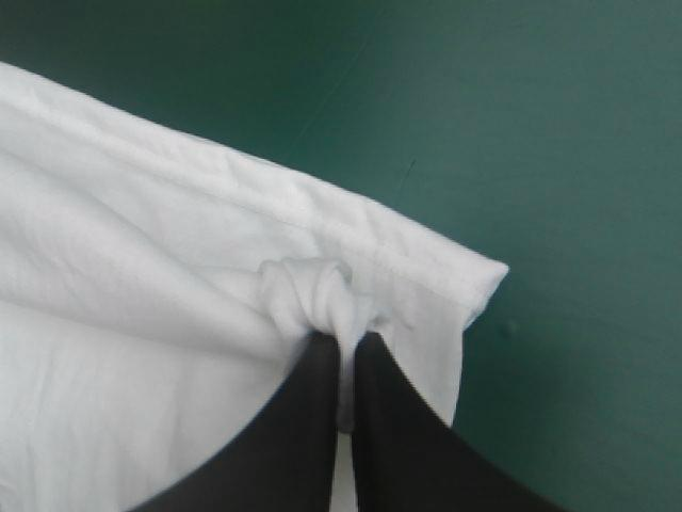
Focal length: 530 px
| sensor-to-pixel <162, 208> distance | 8 inches |
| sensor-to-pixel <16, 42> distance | 9 inches |
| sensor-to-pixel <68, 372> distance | 8 inches |
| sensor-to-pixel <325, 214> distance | 7 inches |
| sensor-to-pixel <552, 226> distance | 7 inches |
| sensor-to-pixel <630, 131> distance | 7 inches |
